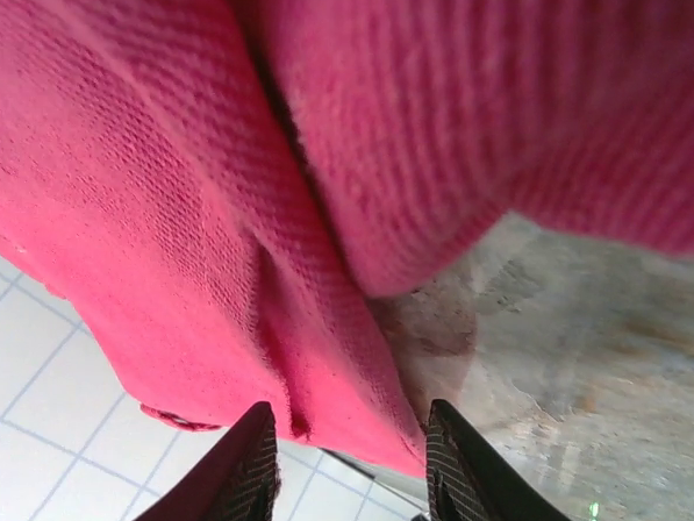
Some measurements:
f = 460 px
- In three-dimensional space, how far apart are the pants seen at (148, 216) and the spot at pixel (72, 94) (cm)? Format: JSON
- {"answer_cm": 2.3}
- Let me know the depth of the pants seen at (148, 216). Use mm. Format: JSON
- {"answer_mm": 81}
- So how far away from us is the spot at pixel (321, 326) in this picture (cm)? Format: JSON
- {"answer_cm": 7.7}
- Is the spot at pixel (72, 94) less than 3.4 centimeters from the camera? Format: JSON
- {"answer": false}
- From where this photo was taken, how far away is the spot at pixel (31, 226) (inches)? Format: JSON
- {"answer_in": 4.4}
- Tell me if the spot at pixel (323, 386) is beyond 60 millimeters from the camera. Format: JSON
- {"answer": true}
